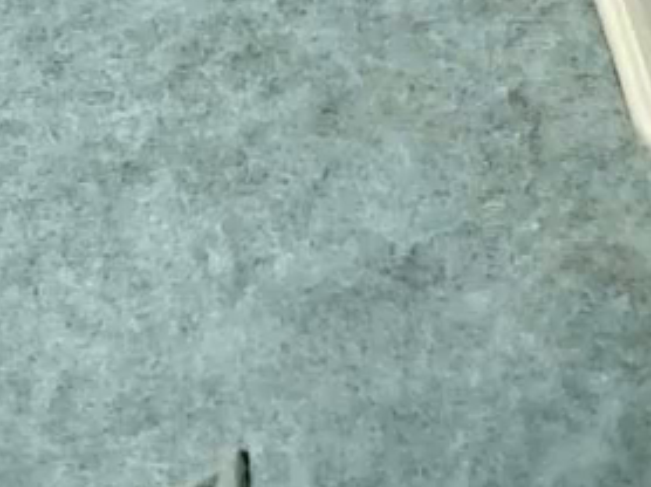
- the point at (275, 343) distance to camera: 7.4 in.
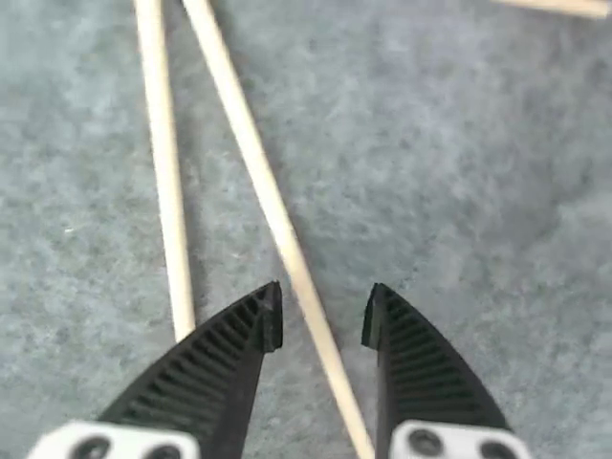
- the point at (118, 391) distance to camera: 5.3 in.
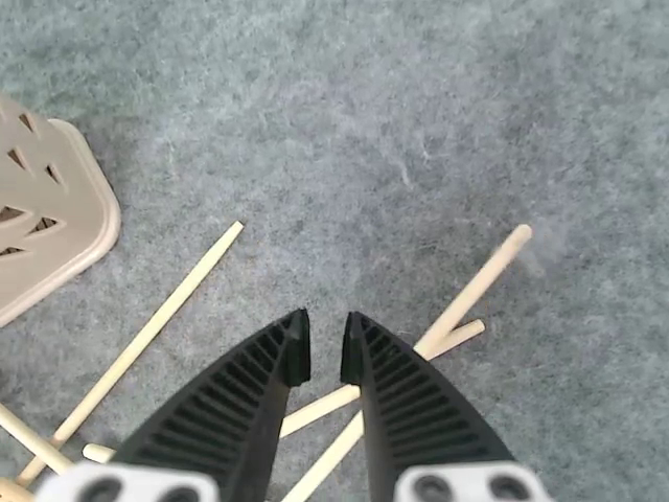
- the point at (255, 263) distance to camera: 7.4 in.
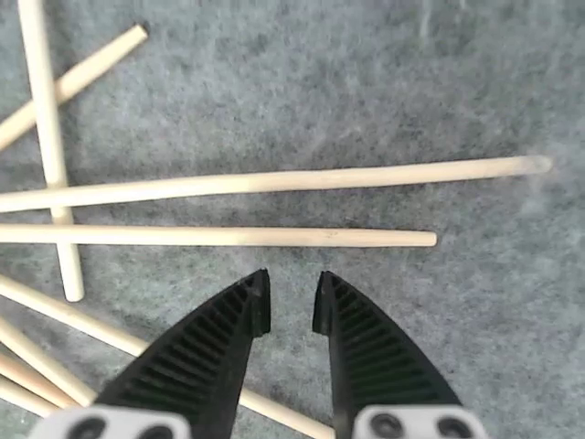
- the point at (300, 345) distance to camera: 5.6 in.
